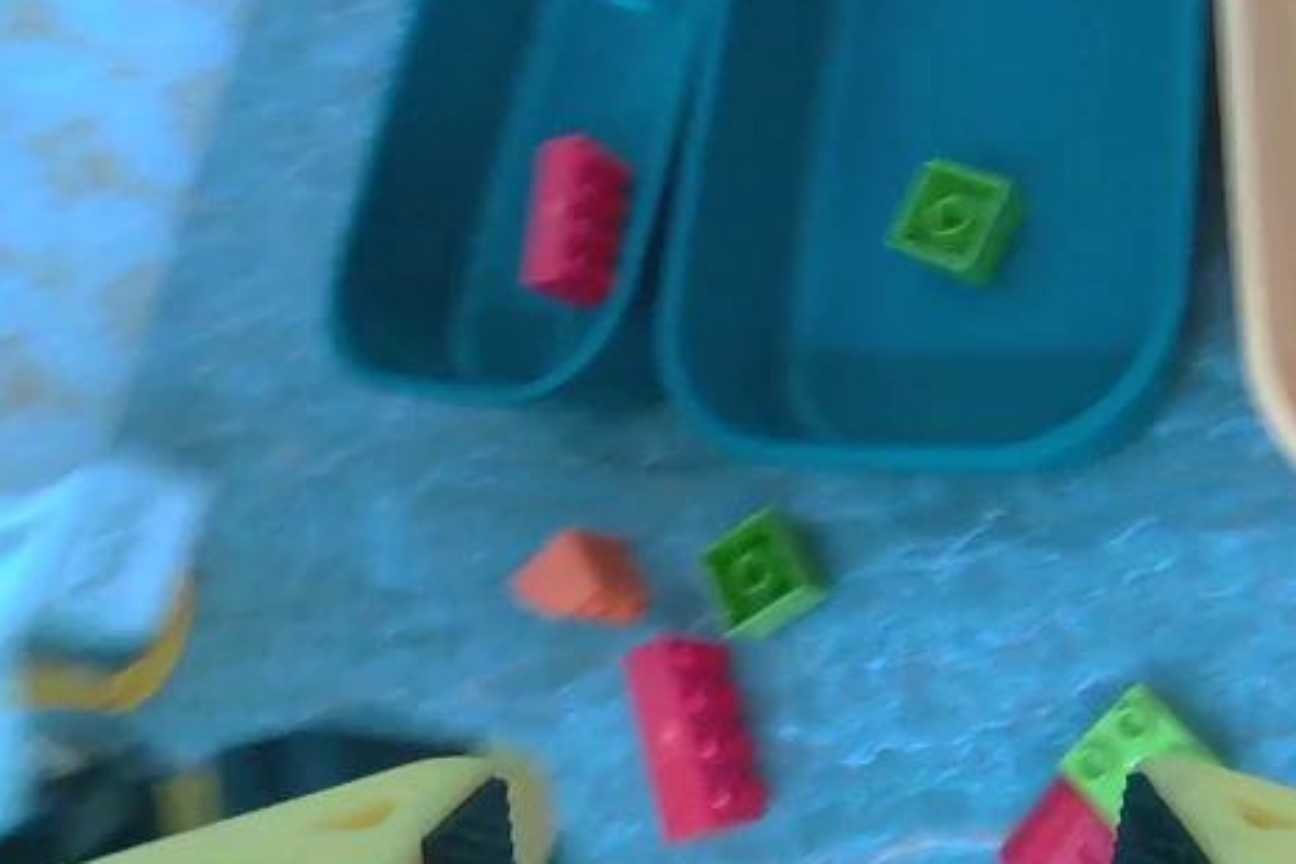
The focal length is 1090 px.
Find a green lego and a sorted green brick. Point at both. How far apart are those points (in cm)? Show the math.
Green lego: at (960, 213), depth ≈ 36.2 cm
Sorted green brick: at (762, 575), depth ≈ 36.7 cm
Difference across the image ≈ 13.8 cm
Depth difference = 36.7 - 36.2 = 0.5 cm
Straight-line distance = √(difference across the image² + depth difference²) = √(13.8² + 0.5²) = 13.8 cm
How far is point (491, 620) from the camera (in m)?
0.45
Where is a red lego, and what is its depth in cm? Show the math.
Location: (689, 706)
Edges: (675, 640), (720, 830)
Span in pixels = √((720 - 675)² + (830 - 640)²) = 195 px
Actual span ≈ 6.2 cm
Distance = focal length × actual span / span in pixels = 1090 × 6.2 / 195 = 34.7 cm
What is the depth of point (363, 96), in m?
0.59
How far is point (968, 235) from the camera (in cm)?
35.6
